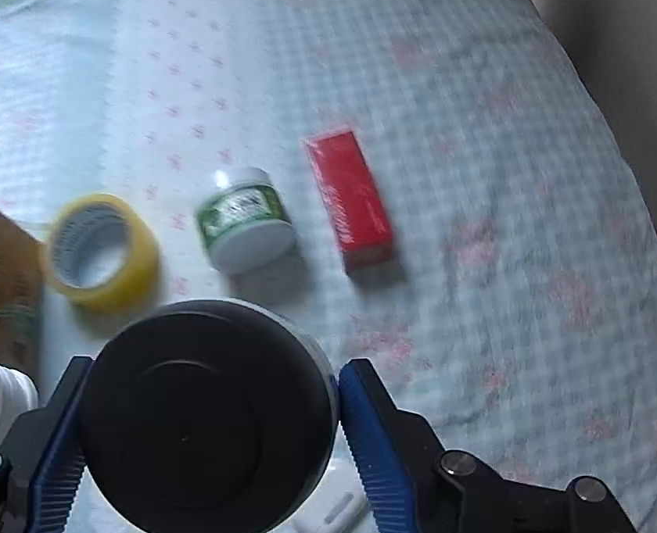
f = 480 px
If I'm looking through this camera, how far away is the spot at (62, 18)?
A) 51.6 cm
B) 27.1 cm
A)
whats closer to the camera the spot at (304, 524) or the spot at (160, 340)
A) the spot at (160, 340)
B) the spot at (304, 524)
A)
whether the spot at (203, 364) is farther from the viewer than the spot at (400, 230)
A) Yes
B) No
B)
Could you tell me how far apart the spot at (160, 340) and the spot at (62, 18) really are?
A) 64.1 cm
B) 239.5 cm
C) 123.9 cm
A)
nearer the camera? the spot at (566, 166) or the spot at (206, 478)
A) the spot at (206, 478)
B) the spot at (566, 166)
A)
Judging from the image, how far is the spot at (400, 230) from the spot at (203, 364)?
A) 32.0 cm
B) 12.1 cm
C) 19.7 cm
A)
